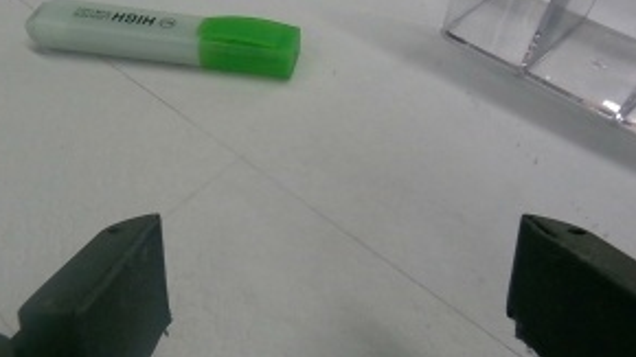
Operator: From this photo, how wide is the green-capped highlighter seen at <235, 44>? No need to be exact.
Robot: 0.02 meters
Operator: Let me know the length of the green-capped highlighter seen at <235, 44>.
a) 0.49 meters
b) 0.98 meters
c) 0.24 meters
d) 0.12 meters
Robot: d) 0.12 meters
